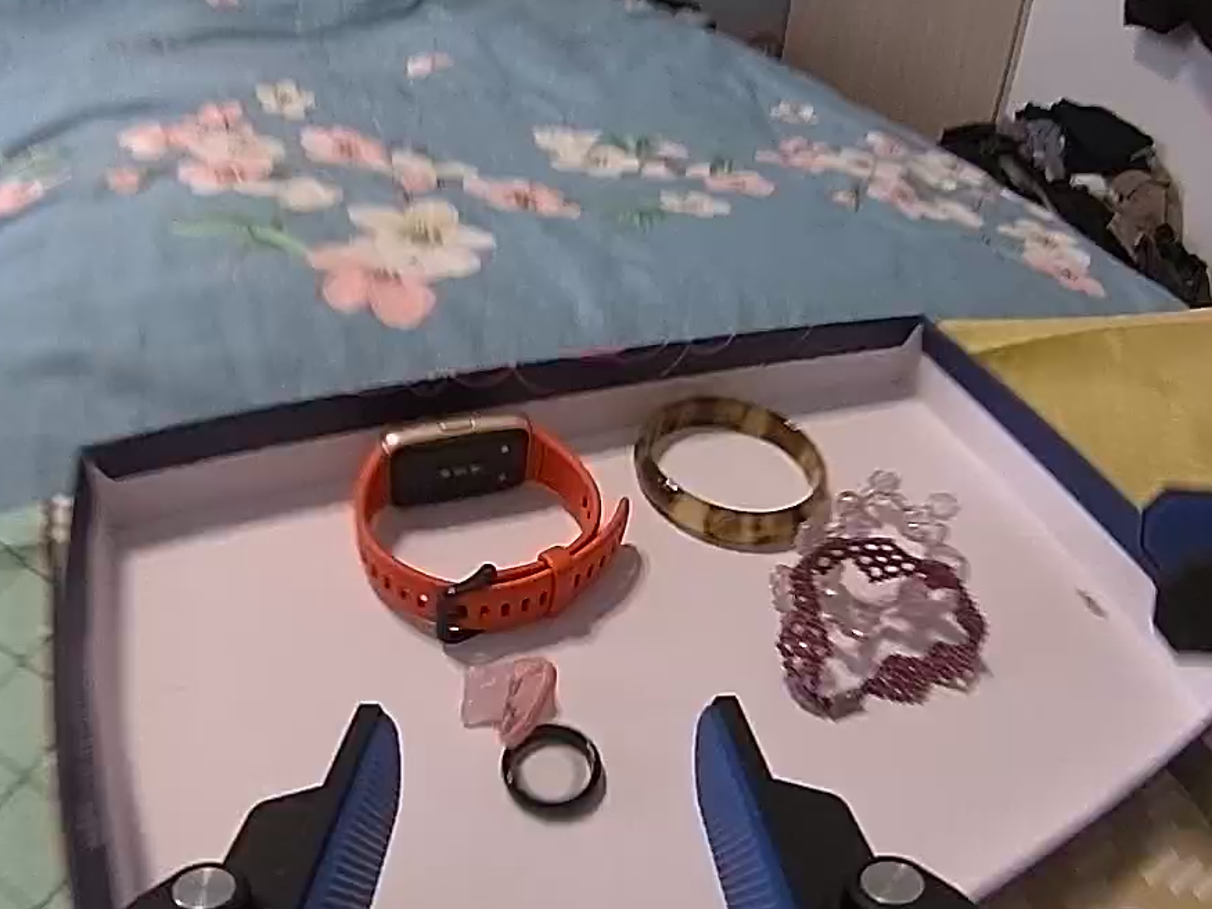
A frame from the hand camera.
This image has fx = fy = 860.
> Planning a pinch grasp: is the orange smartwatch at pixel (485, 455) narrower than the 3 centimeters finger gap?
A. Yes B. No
B
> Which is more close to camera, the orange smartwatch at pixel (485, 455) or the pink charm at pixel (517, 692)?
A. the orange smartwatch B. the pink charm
B
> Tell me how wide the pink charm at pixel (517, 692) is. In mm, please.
21 millimeters
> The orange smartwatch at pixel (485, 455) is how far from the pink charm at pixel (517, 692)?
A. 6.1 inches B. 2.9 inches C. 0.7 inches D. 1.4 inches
B
